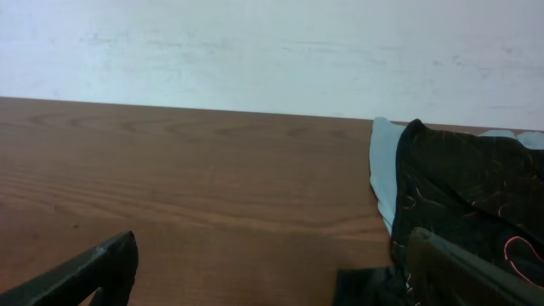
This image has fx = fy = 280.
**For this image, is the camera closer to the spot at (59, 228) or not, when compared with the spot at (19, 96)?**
Yep.

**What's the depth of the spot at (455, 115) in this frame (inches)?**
About 22.8 inches.

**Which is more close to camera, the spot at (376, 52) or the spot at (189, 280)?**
The spot at (189, 280).

